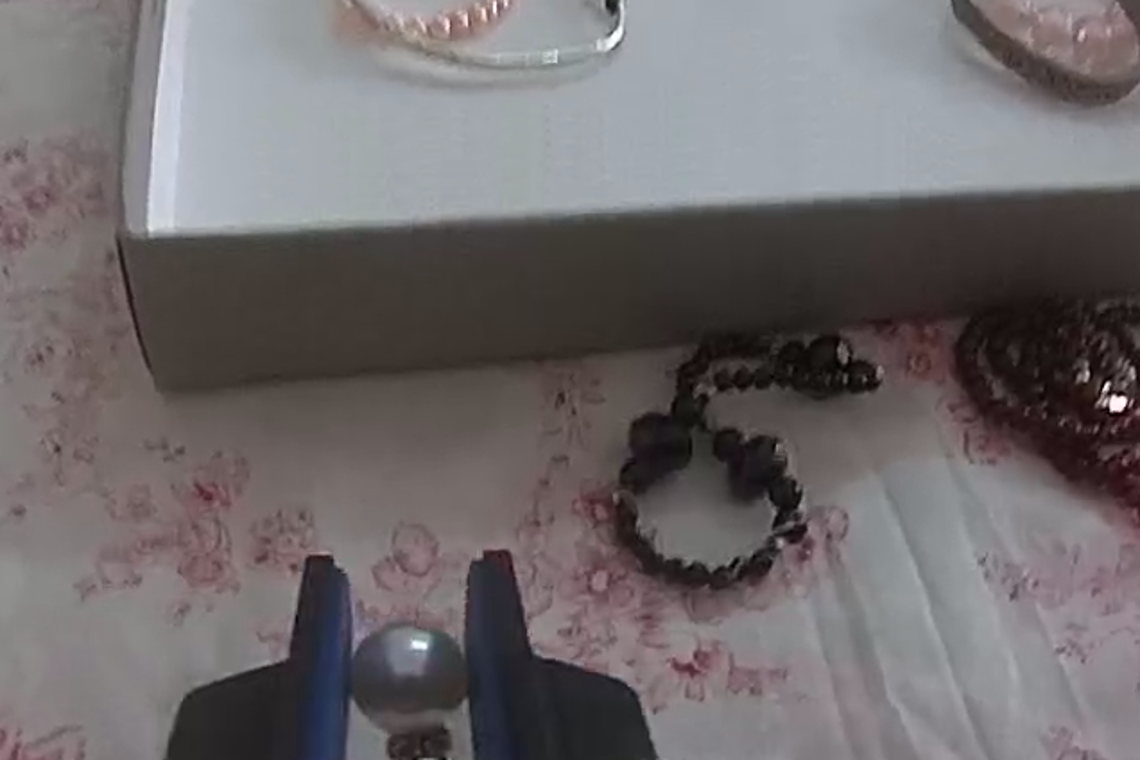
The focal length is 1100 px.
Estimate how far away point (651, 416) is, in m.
0.176
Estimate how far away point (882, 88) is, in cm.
25.6
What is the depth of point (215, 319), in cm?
17.6
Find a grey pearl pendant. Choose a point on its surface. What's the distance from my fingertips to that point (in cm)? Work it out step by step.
Where the fingertips would meet: at (407, 608), depth ≈ 13.1 cm
Grey pearl pendant: at (407, 669), depth ≈ 11.3 cm
Forward = object depth - fingertip depth = 11.3 - 13.1 = -1.8 cm
Right of the fingertips ≈ 0.0 cm
Down from the fingertips ≈ 0.2 cm
Straight-line distance = √(forward² + right² + down²) = √((-1.8)² + 0.0² + 0.2²) = 1.8 cm
